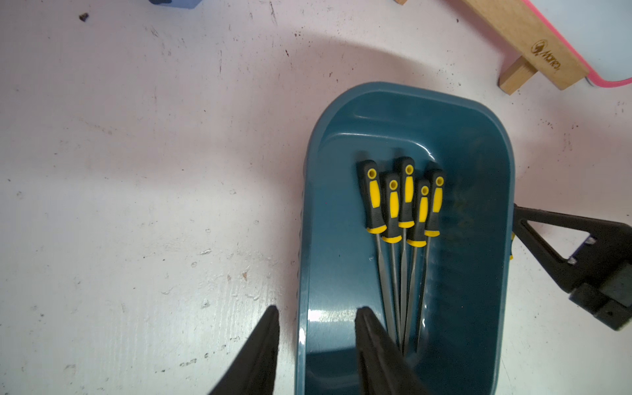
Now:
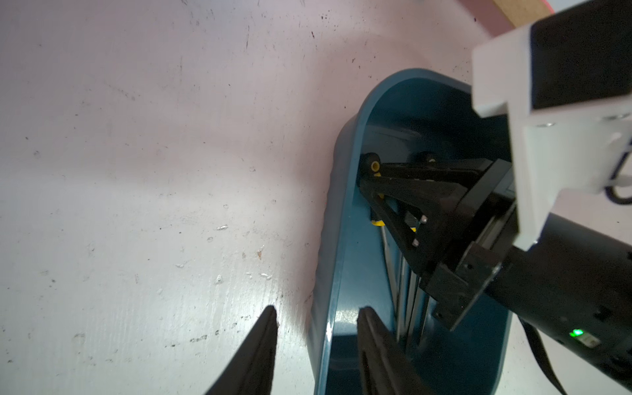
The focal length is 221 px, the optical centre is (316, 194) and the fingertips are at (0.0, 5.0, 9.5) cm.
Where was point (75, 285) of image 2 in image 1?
[63, 318]
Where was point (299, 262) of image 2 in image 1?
[286, 280]
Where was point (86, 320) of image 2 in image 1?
[76, 351]
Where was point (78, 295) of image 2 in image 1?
[67, 327]
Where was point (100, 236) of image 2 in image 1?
[85, 268]
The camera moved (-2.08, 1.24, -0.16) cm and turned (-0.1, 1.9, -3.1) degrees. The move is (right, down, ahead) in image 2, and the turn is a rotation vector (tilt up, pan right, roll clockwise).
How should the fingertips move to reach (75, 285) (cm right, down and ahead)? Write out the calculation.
Match in image 1: (63, 318)
Lens distortion: small
Without the rotation = (63, 318) rotated by (0.1, -1.9, 3.1) degrees = (39, 308)
Parallax in x = 39 − 75 = -36 px
Pixels from centre = 39 − 316 = -277 px
Depth = (focal length × move right − pixels from centre × move ahead) / parallax = (221 × (-2.08) − (-277) × (-0.16)) / (-36) = (-459.68 − 44.32) / (-36) = -504 / (-36) = 14.0 cm
Right of the camera ≈ -15.3 cm
Down from the camera ≈ 5.4 cm
From the fingertips = (right, down, depth) − fingertips = (-15.3, 5.4, 14.0) − (0.0, 5.0, 9.5) = (-15.3, 0.4, 4.5) cm
Would the fingertips close on that exact spot? no
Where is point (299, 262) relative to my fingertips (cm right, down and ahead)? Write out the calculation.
Match in image 1: (286, 280)
Lens distortion: small
Without the rotation = (286, 280) rotated by (0.1, -1.9, 3.1) degrees = (274, 278)
Parallax in x = 274 − 299 = -25 px
Pixels from centre = 274 − 316 = -42 px
Depth = (focal length × move right − pixels from centre × move ahead) / parallax = (221 × (-2.08) − (-42) × (-0.16)) / (-25) = (-459.68 − 6.72) / (-25) = -466.4 / (-25) = 18.7 cm
Right of the camera ≈ -1.4 cm
Down from the camera ≈ 5.3 cm
From the fingertips = (right, down, depth) − fingertips = (-1.4, 5.3, 18.7) − (0.0, 5.0, 9.5) = (-1.4, 0.3, 9.2) cm
Would the fingertips close on that exact spot? no
